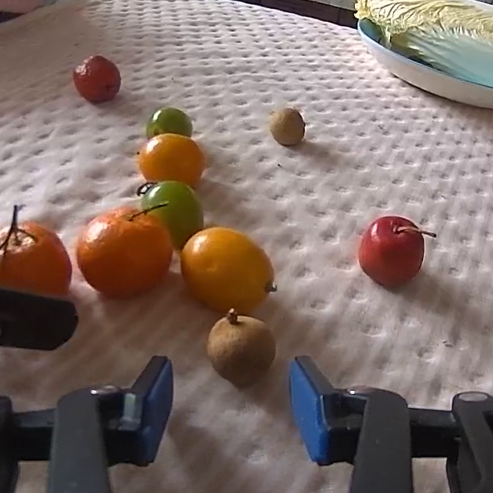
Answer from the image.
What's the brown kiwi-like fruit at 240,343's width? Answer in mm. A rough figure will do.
24 mm
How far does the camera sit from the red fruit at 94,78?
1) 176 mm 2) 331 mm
2)
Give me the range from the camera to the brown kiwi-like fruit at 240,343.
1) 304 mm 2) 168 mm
2)
